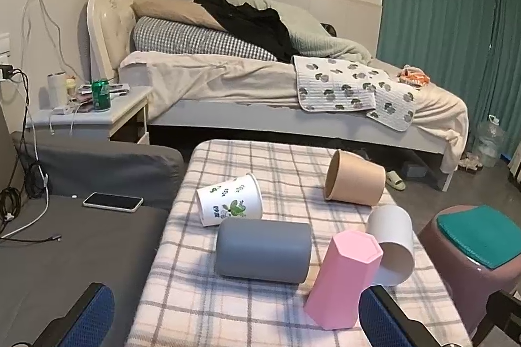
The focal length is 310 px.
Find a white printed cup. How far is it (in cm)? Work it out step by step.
Location: (229, 199)
Edge pixels: (196, 205), (260, 194)
Span in pixels = √((260 - 196)² + (205 - 194)²) = 65 px
Actual span ≈ 8.8 cm
Depth = focal length · actual span / span in pixels = 310 · 8.8 / 65 = 42.0 cm
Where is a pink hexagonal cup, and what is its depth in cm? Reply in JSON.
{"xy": [341, 281], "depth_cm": 27.2}
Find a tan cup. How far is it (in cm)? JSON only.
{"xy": [354, 178], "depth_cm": 47.2}
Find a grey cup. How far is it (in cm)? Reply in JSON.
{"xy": [261, 251], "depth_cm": 32.3}
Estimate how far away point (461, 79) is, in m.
2.612
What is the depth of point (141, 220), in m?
0.765
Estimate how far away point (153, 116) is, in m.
1.474
